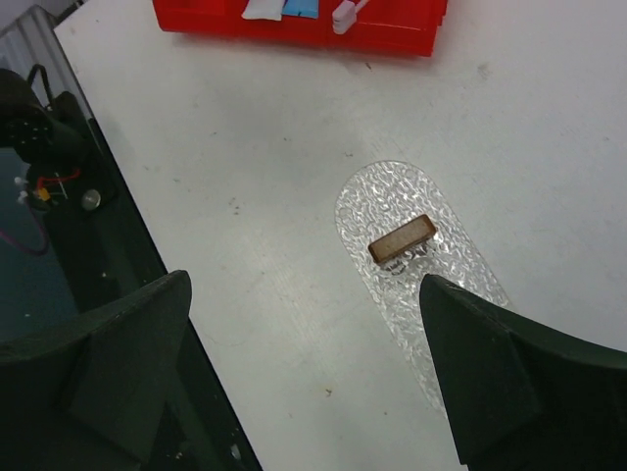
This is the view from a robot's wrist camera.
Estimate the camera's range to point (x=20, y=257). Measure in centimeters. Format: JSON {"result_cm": 55.0}
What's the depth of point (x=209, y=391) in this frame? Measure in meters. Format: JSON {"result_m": 0.441}
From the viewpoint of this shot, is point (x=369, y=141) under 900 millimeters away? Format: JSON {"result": true}
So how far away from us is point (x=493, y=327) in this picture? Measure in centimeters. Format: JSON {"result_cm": 9.1}
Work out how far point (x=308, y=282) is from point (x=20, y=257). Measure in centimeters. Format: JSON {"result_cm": 43.3}
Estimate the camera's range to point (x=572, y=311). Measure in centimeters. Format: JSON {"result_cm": 36.1}
